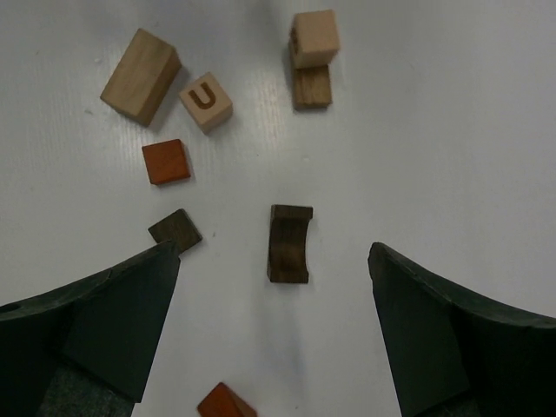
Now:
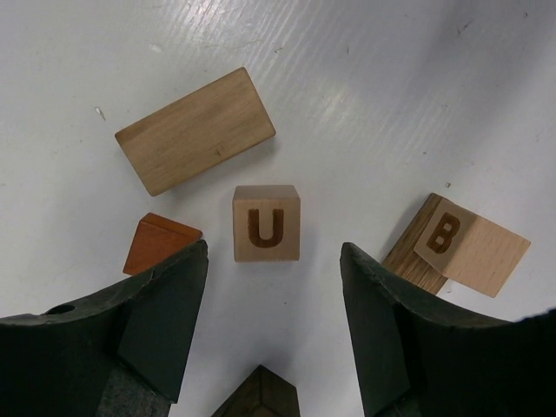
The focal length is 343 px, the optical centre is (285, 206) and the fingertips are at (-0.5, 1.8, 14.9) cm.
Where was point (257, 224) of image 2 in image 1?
[198, 98]
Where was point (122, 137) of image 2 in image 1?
[104, 96]
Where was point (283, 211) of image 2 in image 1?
[206, 82]
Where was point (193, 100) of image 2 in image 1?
[126, 57]
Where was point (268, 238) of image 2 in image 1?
[208, 101]
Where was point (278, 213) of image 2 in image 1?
[204, 85]
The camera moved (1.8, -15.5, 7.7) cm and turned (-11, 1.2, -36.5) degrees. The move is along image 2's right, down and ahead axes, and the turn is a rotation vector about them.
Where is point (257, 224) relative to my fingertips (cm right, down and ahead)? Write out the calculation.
In image 1: (198, 98)
Lens distortion: small
With the camera's turn undone = (198, 98) rotated by (11, -1.2, 36.5) degrees = (293, -14)
Parallax in y = -14 - 224 = -238 px
Pixels from centre = -14 - 206 = -220 px
Depth = (focal length × move down - pixels from centre × move ahead) / parallax = (343 × (-15.5) - (-220) × 7.7) / (-238) = (-5316.5 - (-1694)) / (-238) = -3622.5 / (-238) = 15.2 cm
Right of the camera = (x - centre x) × depth / focal length = (257 - 285) × 15.2 / 343 = -1.2 cm
Down from the camera = (y - centre y) × depth / focal length = (224 - 206) × 15.2 / 343 = 0.8 cm
From the fingertips = (right, down, depth) - fingertips = (-1.2, 0.8, 15.2) - (-0.5, 1.8, 14.9) = (-0.7, -1.0, 0.3) cm
Would closing now pinch that exact spot? maybe
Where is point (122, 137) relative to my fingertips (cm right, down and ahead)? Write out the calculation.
In image 1: (104, 96)
Lens distortion: small
With the camera's turn undone = (104, 96) rotated by (11, -1.2, 36.5) degrees = (210, -84)
Parallax in y = -84 - 137 = -221 px
Pixels from centre = -84 - 206 = -290 px
Depth = (focal length × move down - pixels from centre × move ahead) / parallax = (343 × (-15.5) - (-290) × 7.7) / (-221) = (-5316.5 - (-2233)) / (-221) = -3083.5 / (-221) = 14.0 cm
Right of the camera = (x - centre x) × depth / focal length = (122 - 285) × 14.0 / 343 = -6.7 cm
Down from the camera = (y - centre y) × depth / focal length = (137 - 206) × 14.0 / 343 = -2.8 cm
From the fingertips = (right, down, depth) - fingertips = (-6.7, -2.8, 14.0) - (-0.5, 1.8, 14.9) = (-6.2, -4.6, -0.9) cm
Would closing now pinch that exact spot? no
